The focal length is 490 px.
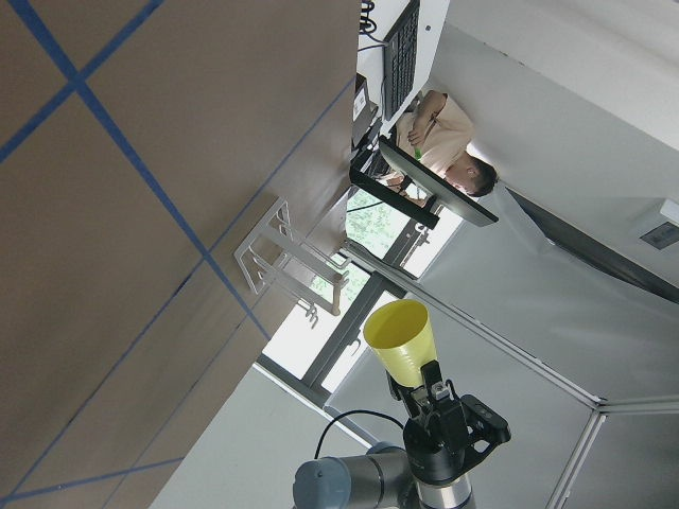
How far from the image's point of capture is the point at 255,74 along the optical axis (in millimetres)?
564

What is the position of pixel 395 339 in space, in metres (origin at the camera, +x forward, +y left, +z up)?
(0.643, -0.072, -0.108)

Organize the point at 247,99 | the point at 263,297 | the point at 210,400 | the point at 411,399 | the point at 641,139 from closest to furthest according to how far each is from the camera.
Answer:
the point at 247,99 < the point at 411,399 < the point at 263,297 < the point at 210,400 < the point at 641,139

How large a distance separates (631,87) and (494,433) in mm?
2045

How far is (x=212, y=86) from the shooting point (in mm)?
506

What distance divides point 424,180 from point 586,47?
1532mm

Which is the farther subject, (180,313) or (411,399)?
(180,313)

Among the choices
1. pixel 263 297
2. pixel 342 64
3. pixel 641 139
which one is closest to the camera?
pixel 342 64

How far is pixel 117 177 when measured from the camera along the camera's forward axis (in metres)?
0.458

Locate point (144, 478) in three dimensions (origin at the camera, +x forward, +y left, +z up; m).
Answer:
(1.150, 0.456, -0.518)

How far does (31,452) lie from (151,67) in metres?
0.499

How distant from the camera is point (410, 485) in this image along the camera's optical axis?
30.35 inches

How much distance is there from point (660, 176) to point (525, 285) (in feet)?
3.199

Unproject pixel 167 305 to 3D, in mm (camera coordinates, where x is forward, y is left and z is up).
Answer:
(712, 250, -70)

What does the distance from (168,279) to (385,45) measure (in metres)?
0.803

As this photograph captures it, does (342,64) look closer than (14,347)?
No

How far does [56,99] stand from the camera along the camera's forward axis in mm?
352

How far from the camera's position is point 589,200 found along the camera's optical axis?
274.7 centimetres

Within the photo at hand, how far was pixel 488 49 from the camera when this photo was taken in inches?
88.24

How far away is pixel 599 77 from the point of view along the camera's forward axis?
7.050 ft

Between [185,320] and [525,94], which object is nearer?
[185,320]

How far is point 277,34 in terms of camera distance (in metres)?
0.556

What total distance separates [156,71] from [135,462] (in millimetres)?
870
